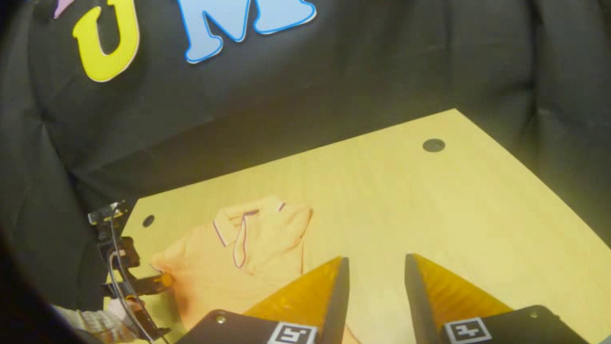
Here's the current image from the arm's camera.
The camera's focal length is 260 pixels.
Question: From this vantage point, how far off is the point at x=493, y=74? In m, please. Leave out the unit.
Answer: 0.528

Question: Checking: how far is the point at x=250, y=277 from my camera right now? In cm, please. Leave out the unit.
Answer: 39.9

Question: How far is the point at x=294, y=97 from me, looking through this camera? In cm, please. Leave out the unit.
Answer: 67.8

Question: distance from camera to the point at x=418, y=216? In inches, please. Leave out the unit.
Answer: 15.4

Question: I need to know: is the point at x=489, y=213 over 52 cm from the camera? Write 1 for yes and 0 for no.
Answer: 0

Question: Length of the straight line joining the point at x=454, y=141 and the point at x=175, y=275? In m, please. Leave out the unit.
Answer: 0.721

